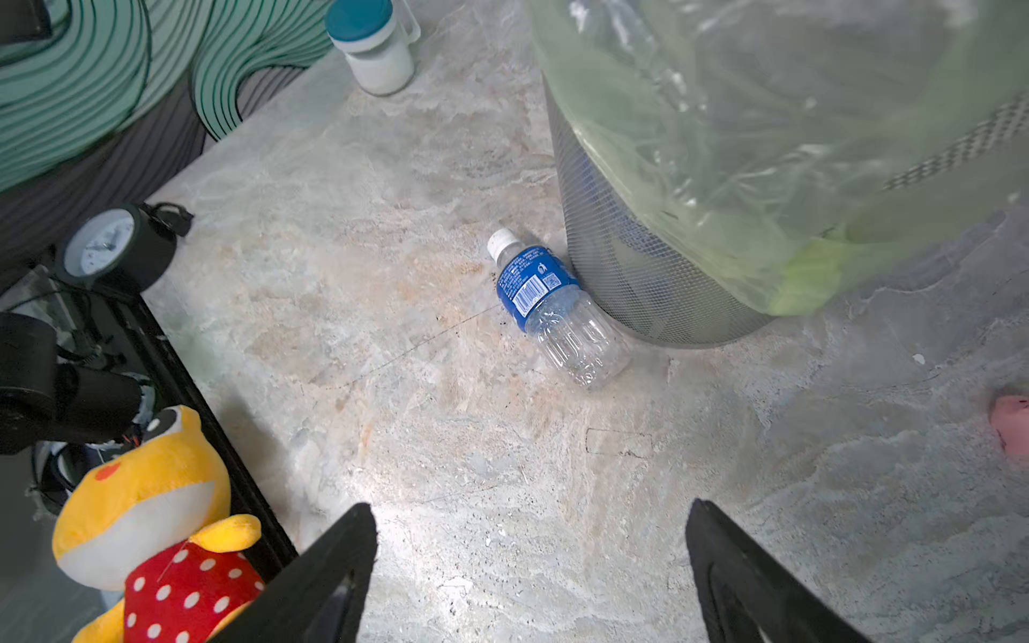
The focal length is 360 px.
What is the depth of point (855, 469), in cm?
27.5
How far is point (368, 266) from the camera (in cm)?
40.4
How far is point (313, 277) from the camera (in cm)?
40.8
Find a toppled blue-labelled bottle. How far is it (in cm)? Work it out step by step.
Position in the image: (544, 300)
Edges: (523, 330), (578, 285)
Apparent span = √((578 − 523)² + (330 − 285)²) = 71 px
Actual span ≈ 5.7 cm
Distance = focal length × actual span / apparent span = 360 × 5.7 / 71 = 28.9 cm
